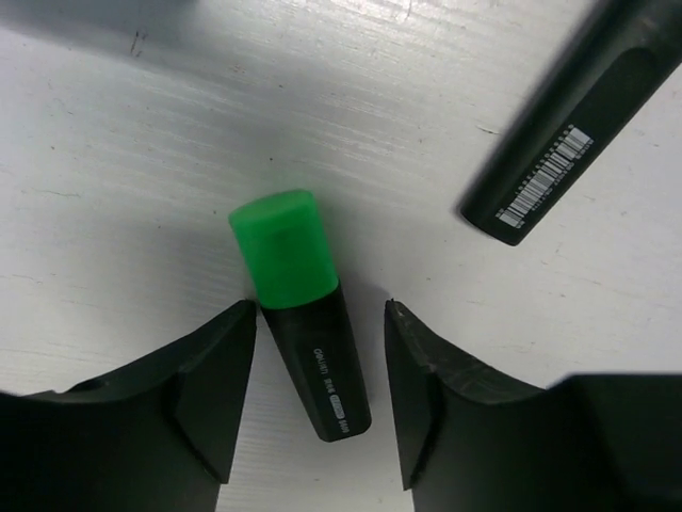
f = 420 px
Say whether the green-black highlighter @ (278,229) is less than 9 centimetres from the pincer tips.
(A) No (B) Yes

B

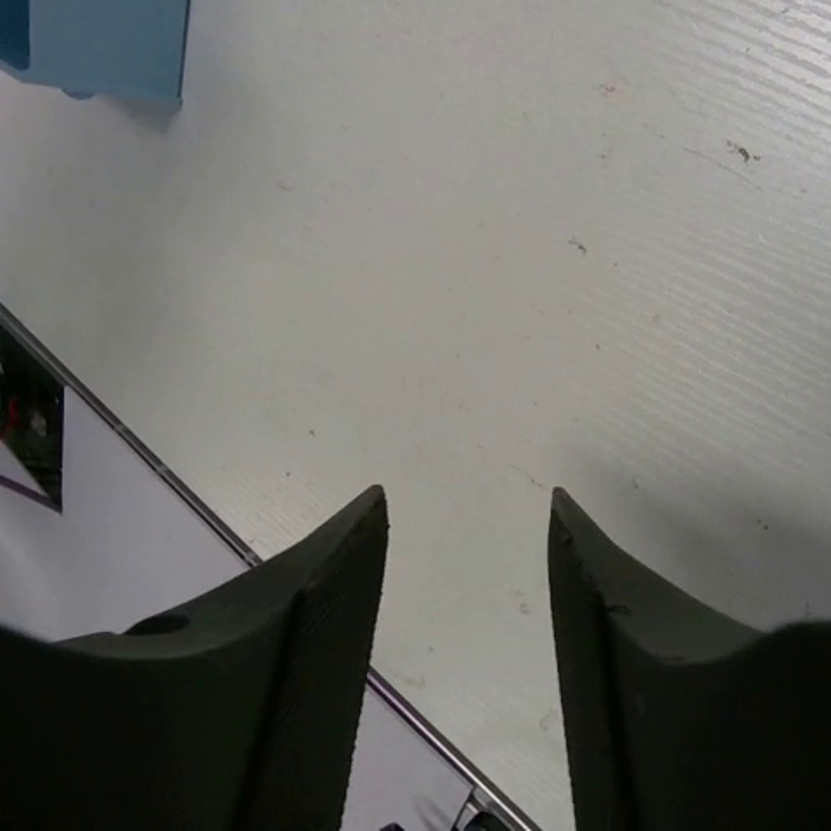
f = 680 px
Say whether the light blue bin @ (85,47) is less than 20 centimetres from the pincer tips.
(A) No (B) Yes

A

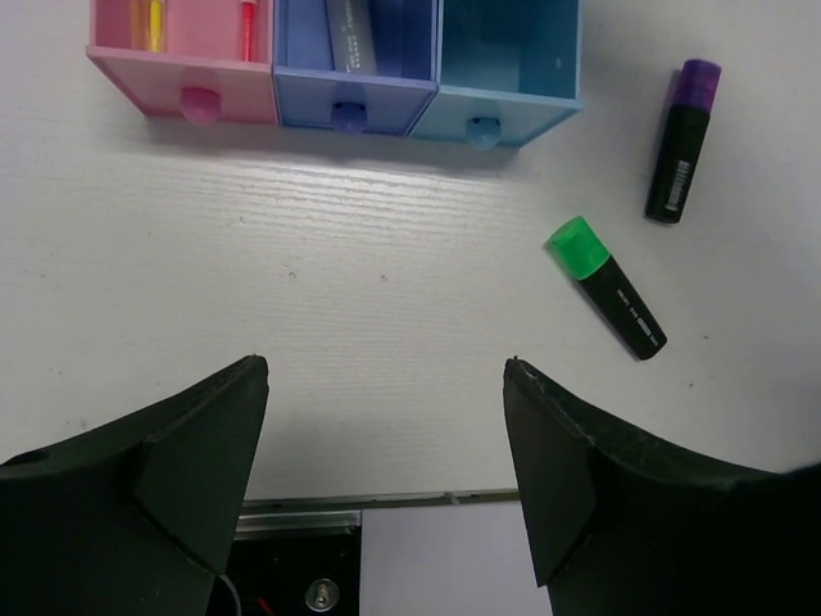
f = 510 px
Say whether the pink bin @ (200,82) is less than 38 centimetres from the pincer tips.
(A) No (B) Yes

B

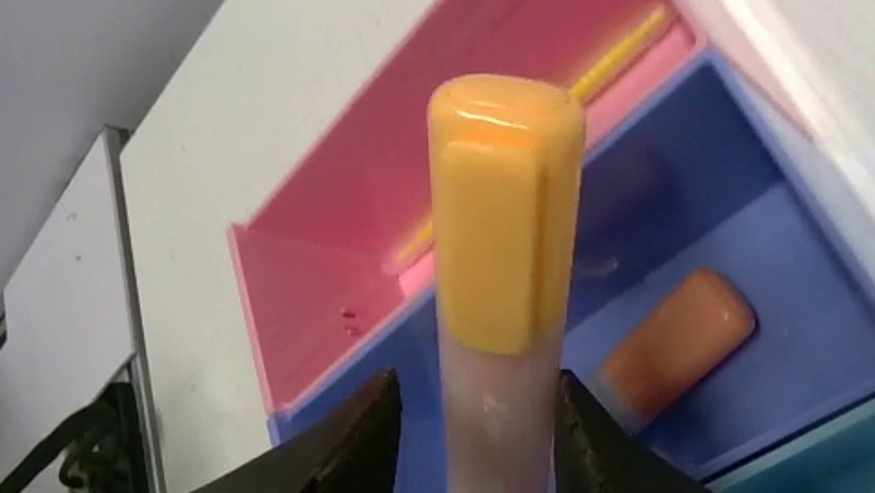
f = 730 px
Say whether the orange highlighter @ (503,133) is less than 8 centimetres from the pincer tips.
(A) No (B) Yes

B

